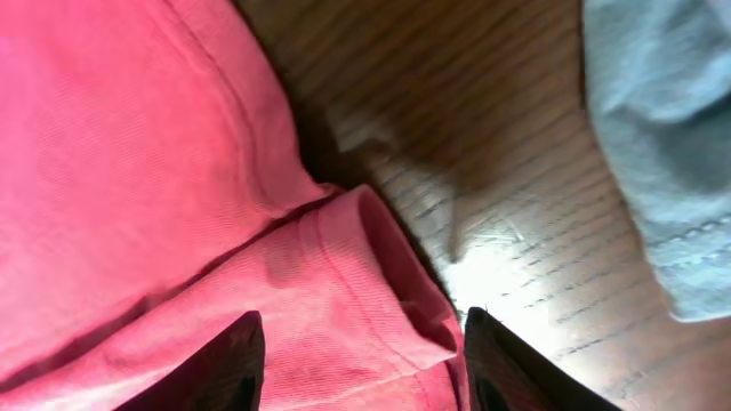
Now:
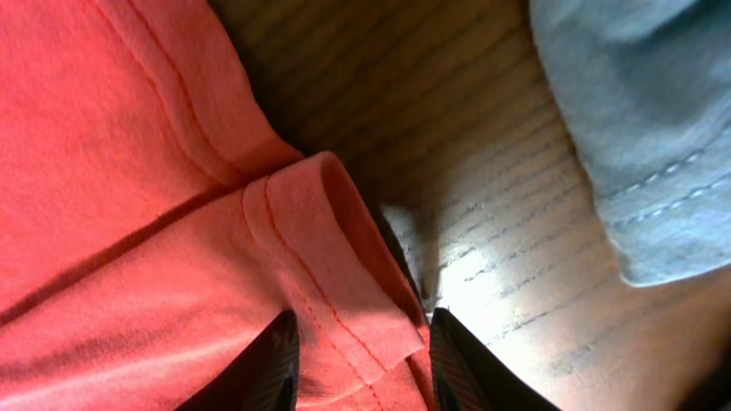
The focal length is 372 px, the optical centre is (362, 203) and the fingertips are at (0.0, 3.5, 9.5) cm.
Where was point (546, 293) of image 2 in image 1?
[599, 322]
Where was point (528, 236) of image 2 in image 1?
[583, 272]
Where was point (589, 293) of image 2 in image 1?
[641, 325]
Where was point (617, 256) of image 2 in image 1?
[664, 294]
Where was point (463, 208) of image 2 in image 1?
[525, 245]
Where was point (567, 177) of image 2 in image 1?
[618, 224]
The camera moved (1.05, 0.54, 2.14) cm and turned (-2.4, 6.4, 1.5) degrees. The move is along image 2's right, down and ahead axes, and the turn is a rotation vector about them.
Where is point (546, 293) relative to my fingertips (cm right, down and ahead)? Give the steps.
Same point in image 1: (599, 322)
Lens distortion: small
With the camera's turn undone = (599, 322) rotated by (2.4, -6.4, -1.5) degrees = (544, 293)
Shift in x = 544 - 546 = -2 px, too small to triangulate
Depth: about 9.7 cm
Right of the camera = (x - centre x) * depth / focal length = (546 - 362) * 9.7 / 372 = 4.8 cm
Down from the camera = (y - centre y) * depth / focal length = (293 - 203) * 9.7 / 372 = 2.3 cm
From the fingertips = (right, down, depth) - fingertips = (4.8, 2.3, 9.7) - (0.0, 3.5, 9.5) = (4.8, -1.2, 0.2) cm
If I closed now, would that point be between the fingertips? maybe
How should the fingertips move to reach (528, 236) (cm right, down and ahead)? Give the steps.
Same point in image 1: (583, 272)
Lens distortion: small
With the camera's turn undone = (583, 272) rotated by (2.4, -6.4, -1.5) degrees = (530, 248)
Shift in y = 248 - 236 = 12 px
Pixels from centre = 248 - 203 = 45 px
Depth = (focal length * move down - pixels from centre * move ahead) / shift = (372 * 0.54 - 45 * 2.14) / 12 = (200.88 - 96.3) / 12 = 104.58 / 12 = 8.7 cm
Right of the camera = (x - centre x) * depth / focal length = (528 - 362) * 8.7 / 372 = 3.9 cm
Down from the camera = (y - centre y) * depth / focal length = (236 - 203) * 8.7 / 372 = 0.8 cm
From the fingertips = (right, down, depth) - fingertips = (3.9, 0.8, 8.7) - (0.0, 3.5, 9.5) = (3.9, -2.7, -0.8) cm
If I closed now, would that point be between the fingertips? no
